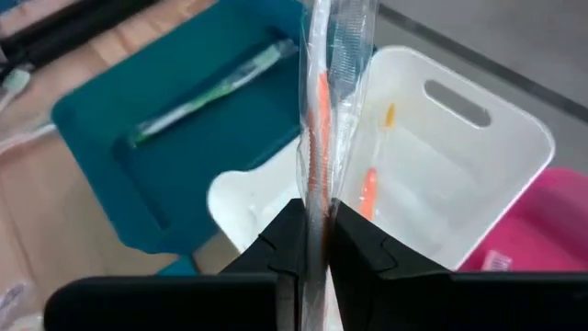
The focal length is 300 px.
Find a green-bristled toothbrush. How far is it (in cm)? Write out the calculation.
Position in the image: (282, 49)
Endpoints: (129, 142), (293, 43)
Size in the image = sqrt((293 - 129)**2 + (142 - 43)**2) = 192 px
Actual size ~ 21.4 cm
Distance = focal length * actual size / size in the image = 300 * 21.4 / 192 = 33.4 cm
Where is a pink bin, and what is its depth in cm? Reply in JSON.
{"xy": [539, 234], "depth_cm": 23.4}
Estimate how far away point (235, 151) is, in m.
0.306
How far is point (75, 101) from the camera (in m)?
0.285
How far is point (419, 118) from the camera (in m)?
0.259
